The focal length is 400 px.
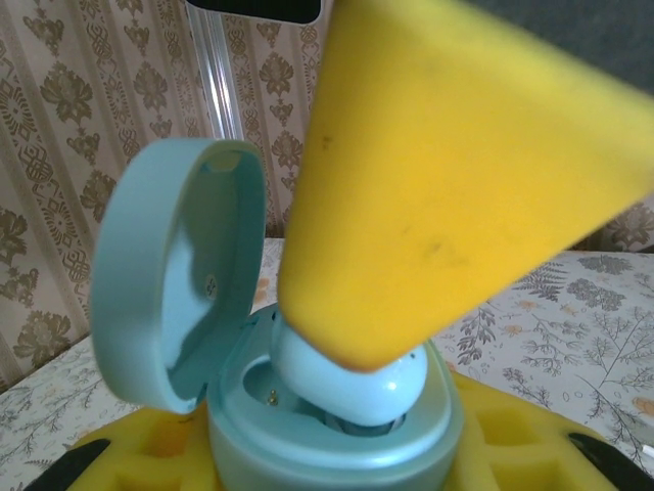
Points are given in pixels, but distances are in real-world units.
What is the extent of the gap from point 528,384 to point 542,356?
0.04 meters

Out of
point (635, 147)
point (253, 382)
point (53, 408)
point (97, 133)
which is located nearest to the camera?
point (635, 147)

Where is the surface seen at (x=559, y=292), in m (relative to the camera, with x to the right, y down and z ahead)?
(0.282, 0.057, 0.487)

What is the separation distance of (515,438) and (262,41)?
750mm

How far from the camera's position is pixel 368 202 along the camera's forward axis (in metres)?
0.04

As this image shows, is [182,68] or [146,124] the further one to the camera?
[182,68]

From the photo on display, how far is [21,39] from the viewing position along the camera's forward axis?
45.0cm

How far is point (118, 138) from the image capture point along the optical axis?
1.870 ft

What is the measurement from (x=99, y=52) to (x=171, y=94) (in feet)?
0.43

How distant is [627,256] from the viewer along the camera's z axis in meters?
0.55

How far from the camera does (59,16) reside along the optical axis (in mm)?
487

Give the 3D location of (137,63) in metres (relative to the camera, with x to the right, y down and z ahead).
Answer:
(-0.291, -0.274, 0.594)

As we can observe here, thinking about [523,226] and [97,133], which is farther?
[97,133]

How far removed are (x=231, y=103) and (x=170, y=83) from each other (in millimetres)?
123

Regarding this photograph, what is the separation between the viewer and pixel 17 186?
0.45 meters

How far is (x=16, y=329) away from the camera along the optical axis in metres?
0.45

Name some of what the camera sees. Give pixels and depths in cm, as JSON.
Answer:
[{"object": "charging case", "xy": [308, 450], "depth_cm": 4.7}]

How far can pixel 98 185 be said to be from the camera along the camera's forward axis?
0.54m
